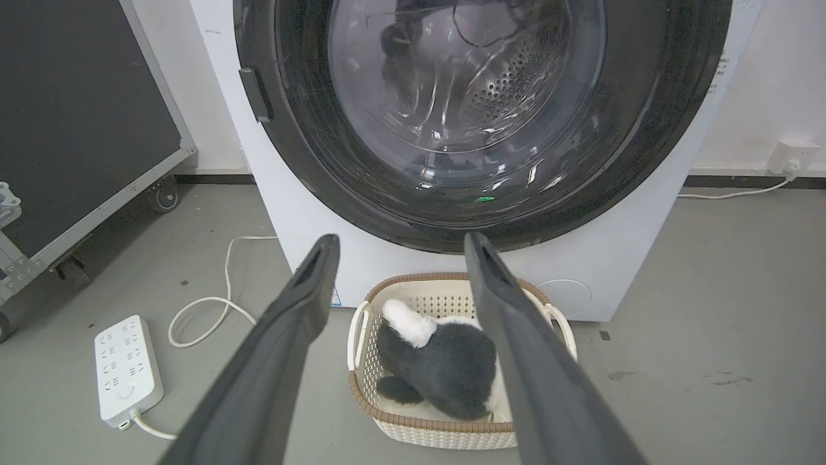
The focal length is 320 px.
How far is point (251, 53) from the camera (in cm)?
34.1
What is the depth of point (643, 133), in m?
0.327
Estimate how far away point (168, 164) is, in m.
1.003
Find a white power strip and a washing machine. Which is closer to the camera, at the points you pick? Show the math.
White power strip: at (130, 388), depth ≈ 54.8 cm
Washing machine: at (443, 118), depth ≈ 42.8 cm
Compare the depths: 42.8 < 54.8
Closer: washing machine
